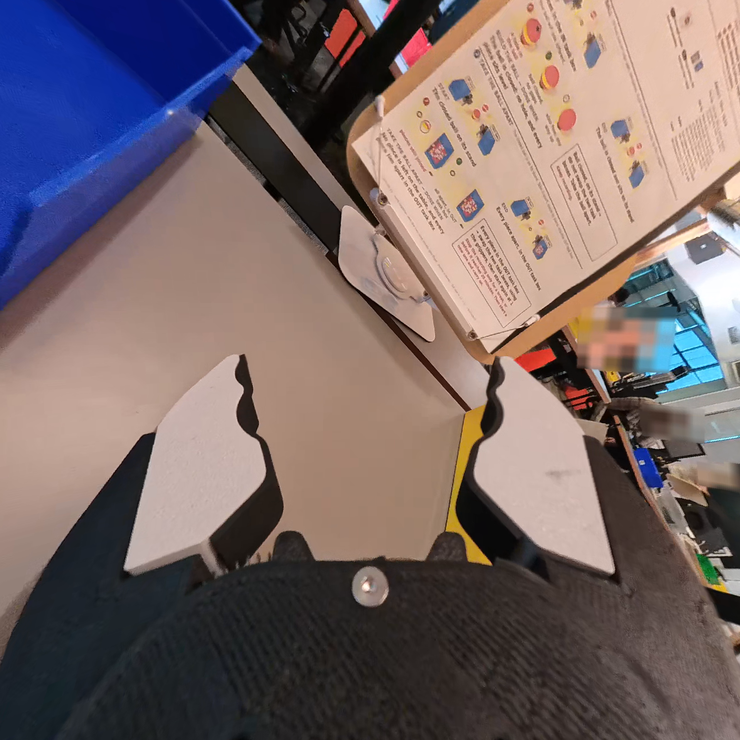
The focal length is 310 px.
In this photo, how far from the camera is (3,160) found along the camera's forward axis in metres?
0.188

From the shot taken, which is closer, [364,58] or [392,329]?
[392,329]

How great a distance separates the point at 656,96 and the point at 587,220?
13.1cm

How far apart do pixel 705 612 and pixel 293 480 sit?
24.0 cm

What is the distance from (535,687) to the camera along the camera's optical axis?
0.133ft

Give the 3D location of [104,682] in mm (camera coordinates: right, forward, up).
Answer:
(-35, 41, -41)

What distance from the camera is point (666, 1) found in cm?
30.6

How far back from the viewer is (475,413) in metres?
0.508

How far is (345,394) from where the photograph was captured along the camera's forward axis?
336mm

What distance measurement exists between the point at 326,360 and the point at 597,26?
1.392ft

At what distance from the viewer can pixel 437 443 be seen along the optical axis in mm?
434

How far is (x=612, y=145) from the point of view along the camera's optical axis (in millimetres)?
340

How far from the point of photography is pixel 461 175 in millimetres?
337

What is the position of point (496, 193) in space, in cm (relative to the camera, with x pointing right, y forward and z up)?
(14.1, 34.6, 19.7)

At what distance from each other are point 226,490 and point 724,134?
0.600 metres

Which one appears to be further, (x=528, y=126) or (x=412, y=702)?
(x=528, y=126)

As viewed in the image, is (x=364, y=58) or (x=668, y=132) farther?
(x=364, y=58)
